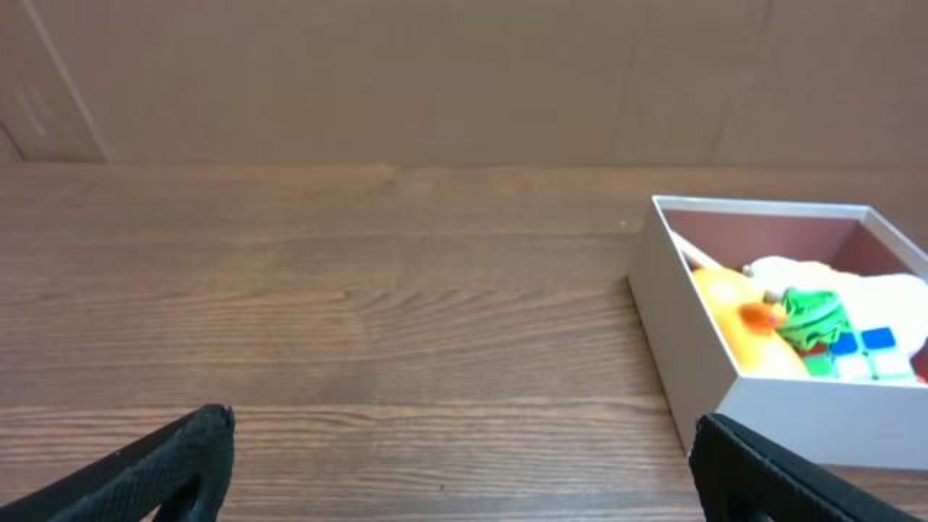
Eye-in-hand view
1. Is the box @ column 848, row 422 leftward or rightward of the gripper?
right
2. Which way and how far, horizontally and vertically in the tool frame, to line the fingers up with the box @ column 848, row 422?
right 9.3 in / down 5.6 in
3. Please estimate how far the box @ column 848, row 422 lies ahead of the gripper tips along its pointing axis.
5.7 in
